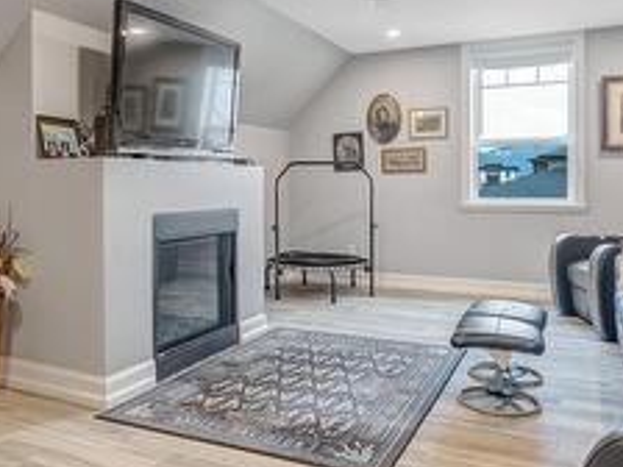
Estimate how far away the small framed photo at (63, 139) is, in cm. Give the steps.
Endpoints: (35, 135), (83, 135)
Physical span ≈ 26.6 cm
Span in the image = 83 - 35 = 48 px
Focal length ≈ 590 px
Distance from the camera = focal length × physical span / span in the image = 590 × 26.6 / 48 = 327.0 cm
